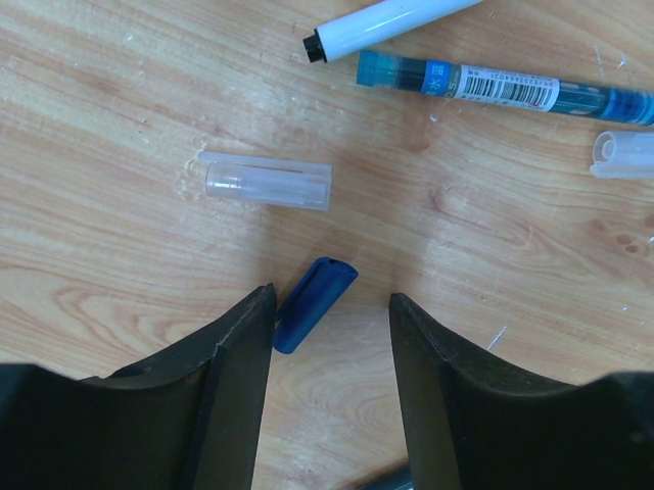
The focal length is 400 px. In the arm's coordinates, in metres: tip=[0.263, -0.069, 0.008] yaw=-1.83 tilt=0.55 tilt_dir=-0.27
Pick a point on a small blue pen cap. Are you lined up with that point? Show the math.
Small blue pen cap: at (325, 281)
Where the gripper would land: (331, 298)
Gap right in the picture ~ -0.002 m
Gap up in the picture ~ 0.009 m
Picture right, in the arm's axes = (cos(yaw), sin(yaw)) = (cos(-1.83), sin(-1.83)) = (-0.256, -0.967)
Picture up, in the arm's axes = (-sin(yaw), cos(yaw)) = (0.967, -0.256)
Move = gap right * picture right + gap up * picture up = -0.002 * (-0.256, -0.967) + 0.009 * (0.967, -0.256) = (0.009, 0.000) m
Target = tip + move = (0.263, -0.069) + (0.009, 0.000) = (0.272, -0.069) m
Distance to move = sqrt(0.009**2 + 0.000**2) = 0.009 m
Lined up (within 0.02 m)? 0.009 < 0.02, so yes
